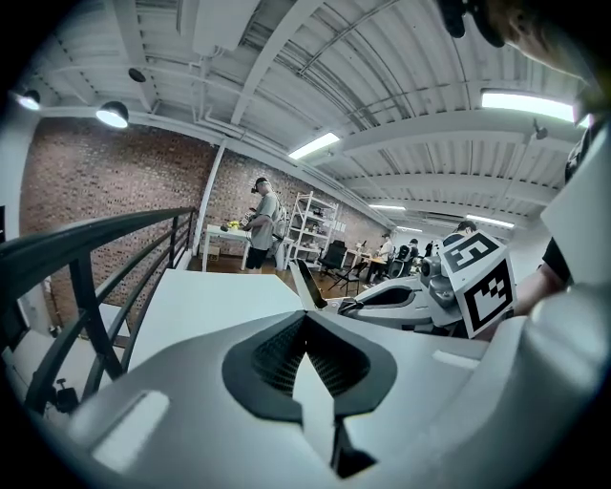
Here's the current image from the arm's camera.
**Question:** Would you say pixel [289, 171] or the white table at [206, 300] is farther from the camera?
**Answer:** pixel [289, 171]

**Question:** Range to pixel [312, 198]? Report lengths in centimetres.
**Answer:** around 337.5 centimetres

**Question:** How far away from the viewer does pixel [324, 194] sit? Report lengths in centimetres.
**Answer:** around 434.2 centimetres

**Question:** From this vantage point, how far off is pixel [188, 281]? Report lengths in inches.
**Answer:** around 20.2 inches

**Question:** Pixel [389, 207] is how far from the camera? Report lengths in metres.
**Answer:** around 3.859 metres

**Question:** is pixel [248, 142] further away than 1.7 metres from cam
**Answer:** yes

